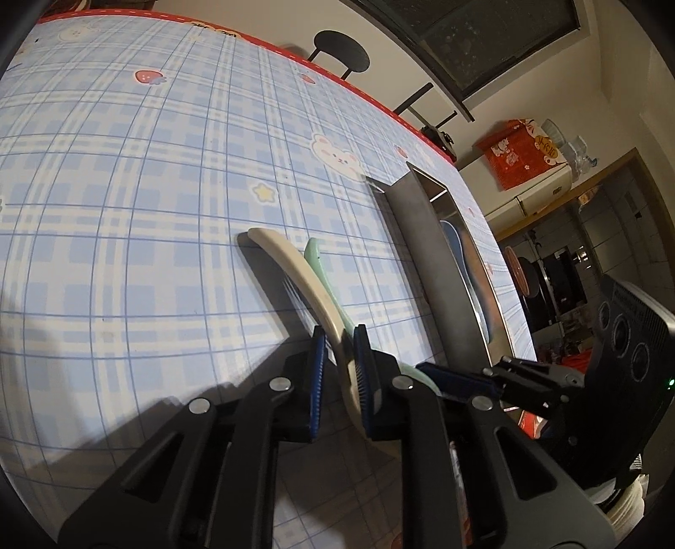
(1) The surface at (472, 110) further away than the cream spoon @ (295, 275)?
Solution: Yes
(2) Could you work out the distance between the surface at (170, 387) and the cream spoon @ (295, 275), in centimeters?
Solution: 7.3cm
(3) distance camera the surface at (342, 464)
Give it in centimeters.
Solution: 10.5cm
(4) Could you estimate how far the surface at (209, 185) is from the camera, in centimeters?
Solution: 12.4cm
(5) what is distance between the surface at (342, 464) and the surface at (259, 102)
Give it in centimeters.
Solution: 26.8cm
(6) Tell me the distance from the viewpoint to the surface at (170, 387). Give it in centimeters.
Solution: 7.5cm
